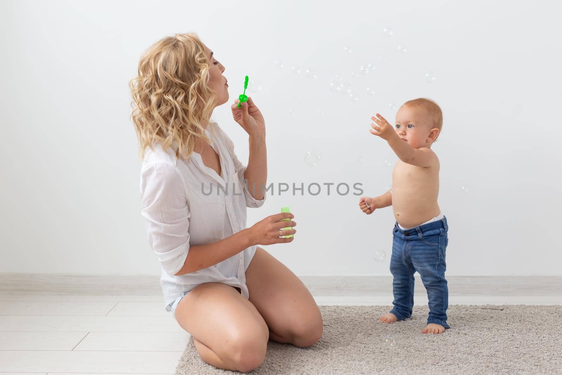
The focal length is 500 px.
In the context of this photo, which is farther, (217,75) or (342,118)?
(342,118)

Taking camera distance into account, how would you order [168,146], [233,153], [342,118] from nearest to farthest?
1. [168,146]
2. [233,153]
3. [342,118]

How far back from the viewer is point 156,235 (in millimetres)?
1519

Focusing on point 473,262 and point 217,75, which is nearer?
point 217,75

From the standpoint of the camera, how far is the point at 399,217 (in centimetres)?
187

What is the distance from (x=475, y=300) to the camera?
2.23m

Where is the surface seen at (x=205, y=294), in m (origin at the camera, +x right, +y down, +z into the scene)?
(-0.24, 0.34, 1.60)

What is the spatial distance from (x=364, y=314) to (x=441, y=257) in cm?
40

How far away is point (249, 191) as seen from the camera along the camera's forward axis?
1854 mm

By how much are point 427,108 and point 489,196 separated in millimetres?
700

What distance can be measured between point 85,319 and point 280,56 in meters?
1.36

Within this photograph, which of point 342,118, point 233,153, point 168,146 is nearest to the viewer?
point 168,146

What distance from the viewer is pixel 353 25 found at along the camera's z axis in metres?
2.16

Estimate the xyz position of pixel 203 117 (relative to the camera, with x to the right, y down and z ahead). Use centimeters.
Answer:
(-24, -22, 156)

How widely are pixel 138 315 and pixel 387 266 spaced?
112cm

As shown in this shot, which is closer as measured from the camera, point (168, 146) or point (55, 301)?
point (168, 146)

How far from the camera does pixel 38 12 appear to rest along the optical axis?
2.18m

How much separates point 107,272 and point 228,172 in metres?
0.99

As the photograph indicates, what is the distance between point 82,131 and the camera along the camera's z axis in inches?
89.0

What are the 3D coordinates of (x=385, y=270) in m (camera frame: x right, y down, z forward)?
(0.49, 0.38, 2.33)

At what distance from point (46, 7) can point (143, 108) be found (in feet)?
3.39

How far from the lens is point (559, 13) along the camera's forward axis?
217 cm

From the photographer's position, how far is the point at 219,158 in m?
1.74
